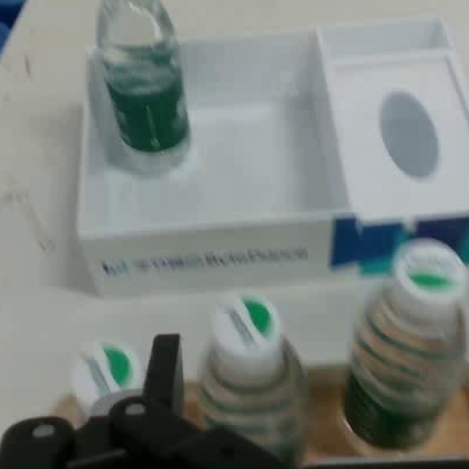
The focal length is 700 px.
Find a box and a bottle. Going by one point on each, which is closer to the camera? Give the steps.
Box: at (343, 148), depth: about 51.3 cm
Bottle: at (407, 366), depth: about 35.3 cm
Comparison: 35.3 < 51.3
Closer to the camera: bottle
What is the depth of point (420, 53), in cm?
55.7
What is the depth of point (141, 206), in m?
0.592
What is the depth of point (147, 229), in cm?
48.4
